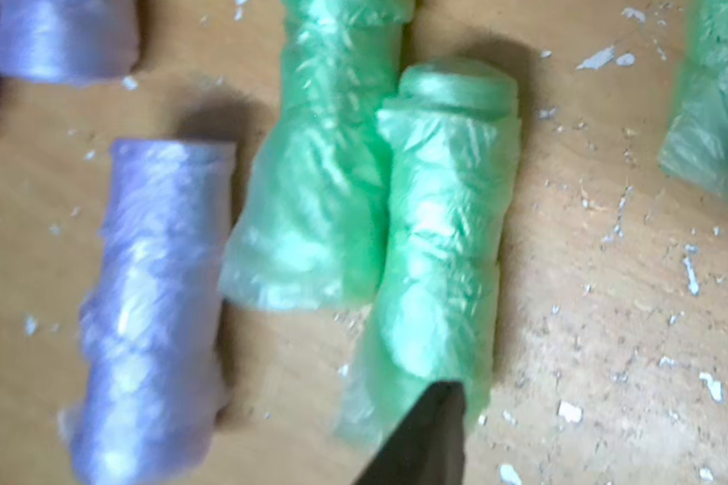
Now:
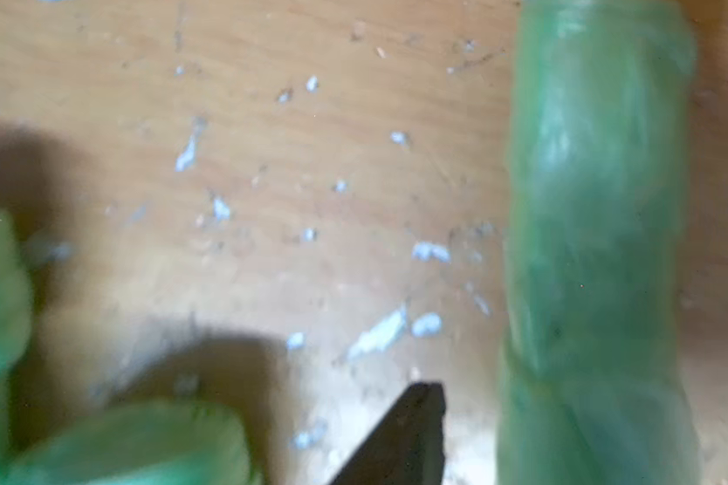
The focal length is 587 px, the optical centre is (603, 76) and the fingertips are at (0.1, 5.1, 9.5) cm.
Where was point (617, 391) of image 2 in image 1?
out of view
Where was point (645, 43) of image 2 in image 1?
out of view
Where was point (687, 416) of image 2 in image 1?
out of view
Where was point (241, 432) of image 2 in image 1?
[516, 87]
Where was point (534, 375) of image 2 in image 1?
[702, 68]
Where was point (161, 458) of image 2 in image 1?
[481, 76]
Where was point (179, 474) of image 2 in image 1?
[490, 85]
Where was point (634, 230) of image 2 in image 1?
out of view
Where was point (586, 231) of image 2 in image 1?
out of view
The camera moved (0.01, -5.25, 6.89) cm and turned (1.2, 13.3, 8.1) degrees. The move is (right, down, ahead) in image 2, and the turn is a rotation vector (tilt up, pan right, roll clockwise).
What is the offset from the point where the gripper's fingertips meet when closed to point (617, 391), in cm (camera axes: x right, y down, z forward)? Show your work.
Same point in image 1: out of view, so can't triangulate
Estimated depth ≈ 10.6 cm
Right of the camera ≈ 0.3 cm
Down from the camera ≈ 5.3 cm
Offset = (right, down, depth) − fingertips = (0.3, 5.3, 10.6) − (0.1, 5.1, 9.5) = (0.2, 0.2, 1.1) cm
Would the fingertips close on that exact spot? maybe
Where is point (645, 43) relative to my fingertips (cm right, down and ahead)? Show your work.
Same point in image 1: out of view, so can't triangulate
Estimated depth ≈ 11.2 cm
Right of the camera = (x − centre x) × depth / focal length = (645 − 603) × 11.2 / 587 = 0.8 cm
Down from the camera = (y − centre y) × depth / focal length = (43 − 76) × 11.2 / 587 = -0.6 cm
Offset = (right, down, depth) − fingertips = (0.8, -0.6, 11.2) − (0.1, 5.1, 9.5) = (0.7, -5.7, 1.7) cm
Would the fingertips close on that exact spot? no
